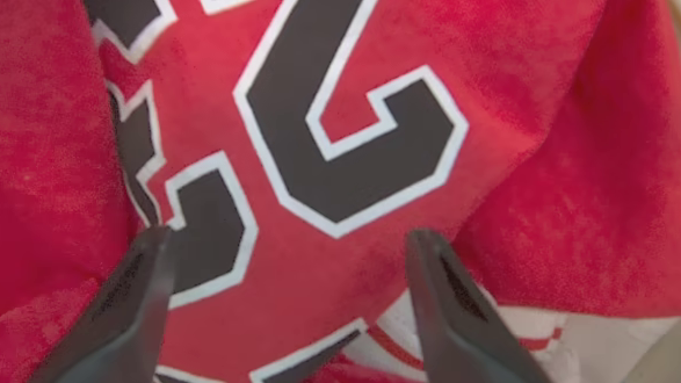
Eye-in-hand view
**Question:** Estimate the camera's range to the jersey at 333,106. Give it in centimetres. Answer in a sentence.
**Answer:** Its depth is about 11.7 centimeters.

**Question:** In this picture, how far from the camera is the spot at 186,377? Give it in centimetres. Tell me briefly.
**Answer:** Somewhere near 12.1 centimeters.

**Question:** The spot at 326,139 is how far from the camera? Give it in centimetres. Answer in a sentence.
**Answer:** It's about 11.6 centimeters away.

